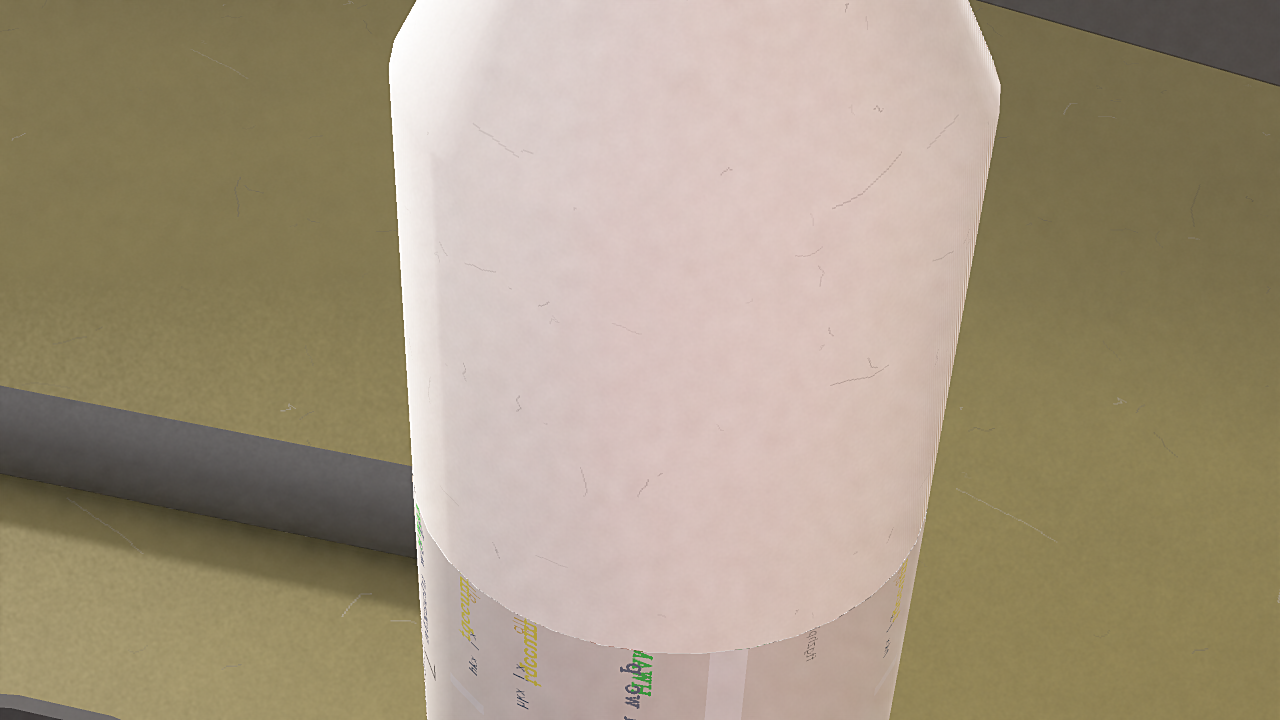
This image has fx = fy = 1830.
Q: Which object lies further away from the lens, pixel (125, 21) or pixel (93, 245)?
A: Pixel (125, 21), I'd say.
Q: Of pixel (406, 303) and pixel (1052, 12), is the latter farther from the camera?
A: yes
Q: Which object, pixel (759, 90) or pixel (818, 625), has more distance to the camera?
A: Pixel (818, 625).
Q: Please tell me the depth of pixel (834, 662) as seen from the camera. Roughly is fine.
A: 12 inches from the camera.
